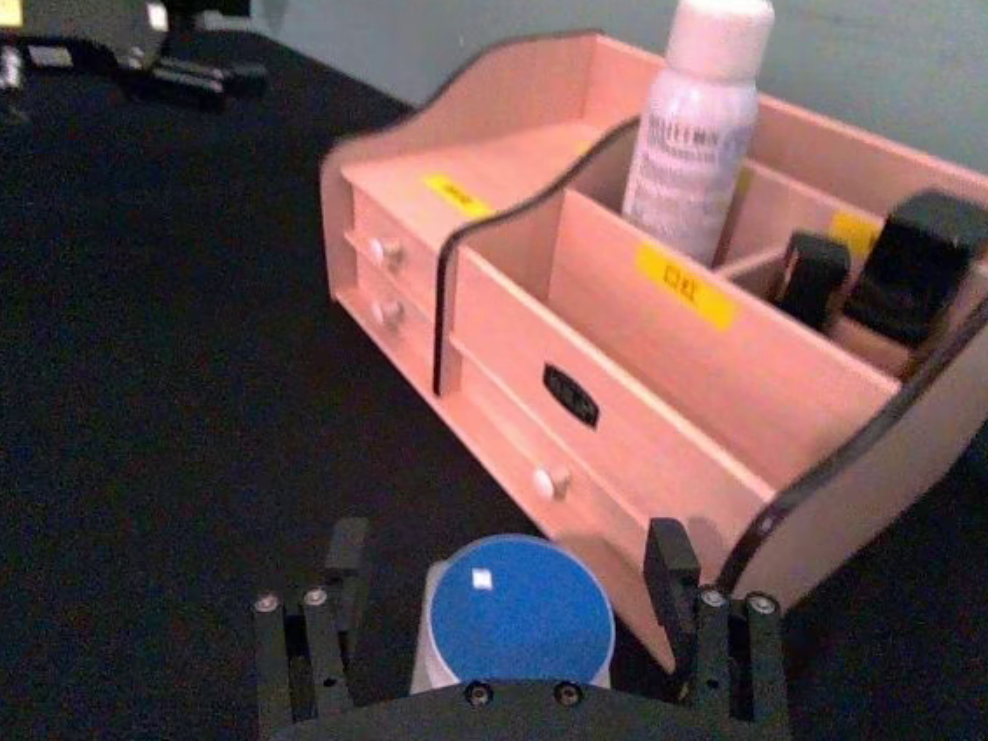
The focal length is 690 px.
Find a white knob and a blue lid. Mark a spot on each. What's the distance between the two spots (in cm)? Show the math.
White knob: at (553, 483), depth ≈ 27.6 cm
Blue lid: at (518, 609), depth ≈ 19.8 cm
Offset across the image ≈ 2.6 cm
Depth offset = 27.6 - 19.8 = 7.8 cm
Total distance = √(offset across the image² + depth offset²) = √(2.6² + 7.8²) = 8.2 cm
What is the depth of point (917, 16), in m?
0.354
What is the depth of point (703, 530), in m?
0.215
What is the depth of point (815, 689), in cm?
23.9
